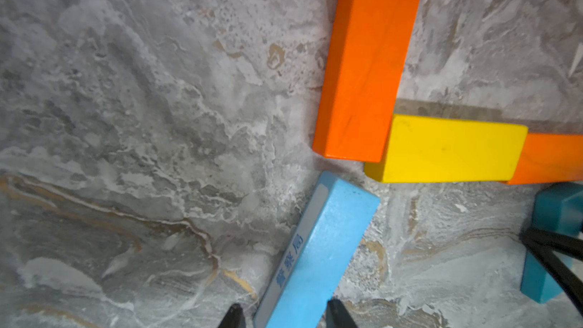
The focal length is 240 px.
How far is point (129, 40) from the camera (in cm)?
8.2
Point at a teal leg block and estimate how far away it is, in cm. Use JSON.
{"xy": [560, 206], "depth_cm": 16.3}
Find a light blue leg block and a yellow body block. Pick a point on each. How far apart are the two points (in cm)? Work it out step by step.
Light blue leg block: at (340, 207), depth: about 10.9 cm
Yellow body block: at (436, 150), depth: about 11.6 cm
Difference in the image plane: about 5.4 cm
Depth difference = 11.6 - 10.9 = 0.7 cm
Total distance = sqrt(difference in the image plane^2 + depth difference^2) = sqrt(5.4^2 + 0.7^2) = 5.4 cm
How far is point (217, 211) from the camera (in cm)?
10.8
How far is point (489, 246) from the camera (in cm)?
17.4
